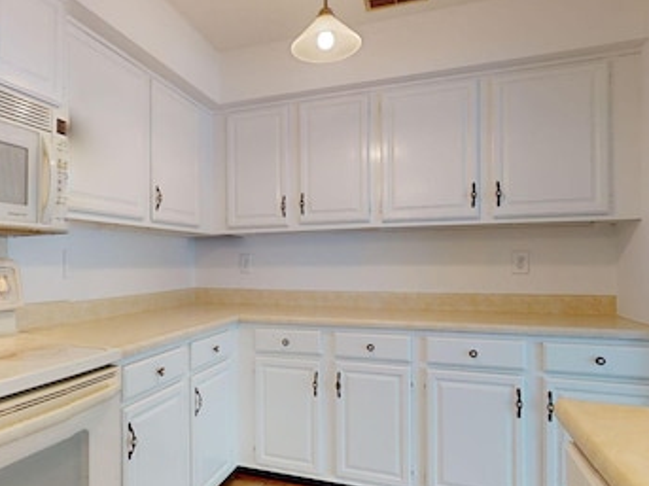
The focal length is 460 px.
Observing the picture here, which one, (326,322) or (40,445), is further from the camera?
(326,322)

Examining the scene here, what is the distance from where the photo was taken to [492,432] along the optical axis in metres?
2.17

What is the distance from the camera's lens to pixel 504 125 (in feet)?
8.20

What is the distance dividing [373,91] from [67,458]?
2.27 meters

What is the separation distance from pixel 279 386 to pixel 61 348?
1260mm

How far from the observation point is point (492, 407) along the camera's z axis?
2175 millimetres

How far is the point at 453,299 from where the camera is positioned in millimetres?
2753

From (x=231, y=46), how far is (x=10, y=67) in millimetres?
1569

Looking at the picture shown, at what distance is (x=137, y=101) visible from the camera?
2.08 metres

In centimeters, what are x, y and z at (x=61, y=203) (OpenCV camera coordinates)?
(-90, -13, 145)

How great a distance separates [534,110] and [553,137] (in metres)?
0.16

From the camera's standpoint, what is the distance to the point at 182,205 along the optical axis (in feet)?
8.07

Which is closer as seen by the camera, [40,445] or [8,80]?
[40,445]

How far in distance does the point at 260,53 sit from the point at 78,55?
1.21 meters

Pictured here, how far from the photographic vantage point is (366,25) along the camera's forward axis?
258cm

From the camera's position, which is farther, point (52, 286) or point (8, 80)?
point (52, 286)

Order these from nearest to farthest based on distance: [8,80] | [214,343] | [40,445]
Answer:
[40,445]
[8,80]
[214,343]

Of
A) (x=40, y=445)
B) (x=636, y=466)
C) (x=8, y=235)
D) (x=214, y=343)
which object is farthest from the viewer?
(x=214, y=343)

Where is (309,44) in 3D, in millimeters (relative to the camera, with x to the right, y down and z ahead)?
(-73, -709, 1691)

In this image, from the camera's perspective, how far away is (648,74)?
2334 millimetres

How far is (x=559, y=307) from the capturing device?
104 inches

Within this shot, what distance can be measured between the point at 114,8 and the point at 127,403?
1.57 meters

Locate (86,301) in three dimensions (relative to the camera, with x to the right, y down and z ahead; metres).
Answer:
(-1.14, 0.28, 2.01)
